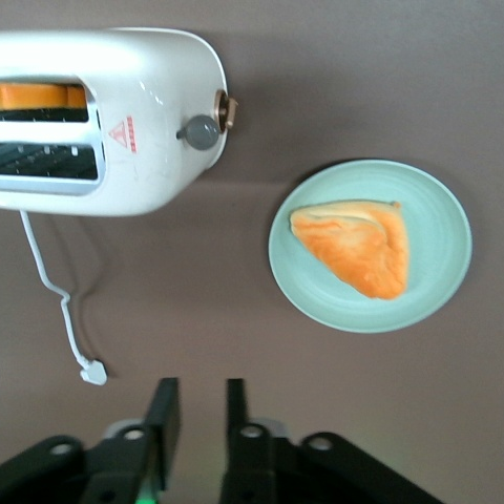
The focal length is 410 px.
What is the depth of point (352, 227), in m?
0.39
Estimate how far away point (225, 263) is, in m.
0.48
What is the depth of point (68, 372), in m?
0.64
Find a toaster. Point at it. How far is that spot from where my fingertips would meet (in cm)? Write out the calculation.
Where the fingertips would meet: at (204, 391), depth ≈ 15.5 cm
Toaster: at (119, 154), depth ≈ 27.8 cm
Ahead = object depth - fingertip depth = 27.8 - 15.5 = 12.3 cm
Right of the fingertips ≈ -6.7 cm
Down from the fingertips ≈ -12.1 cm
Distance = √(ahead² + right² + down²) = √(12.3² + (-6.7)² + (-12.1)²) = 18.5 cm
